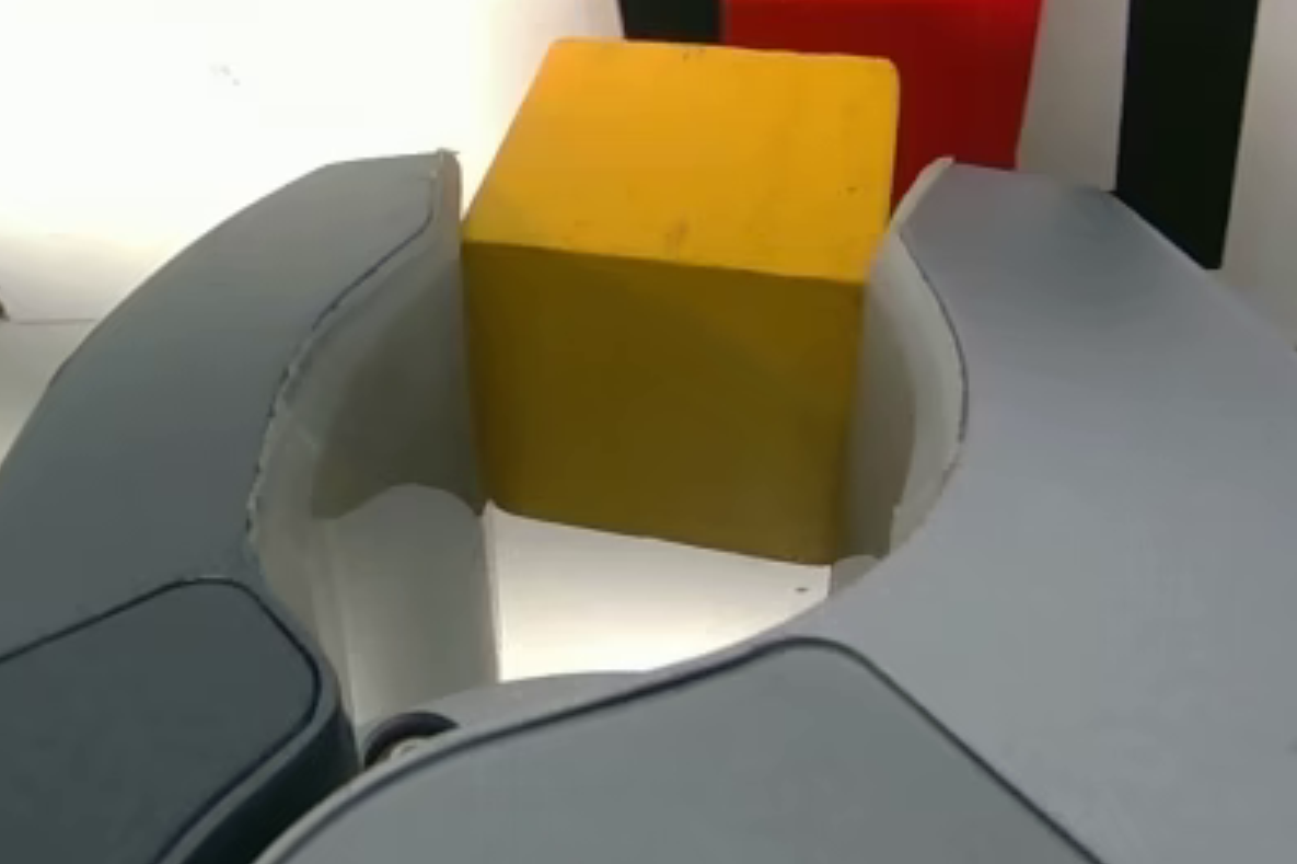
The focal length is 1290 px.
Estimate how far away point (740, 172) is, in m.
0.12
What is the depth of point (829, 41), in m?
0.17
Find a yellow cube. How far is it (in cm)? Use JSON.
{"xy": [678, 432], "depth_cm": 11.5}
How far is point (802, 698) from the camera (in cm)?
6.1
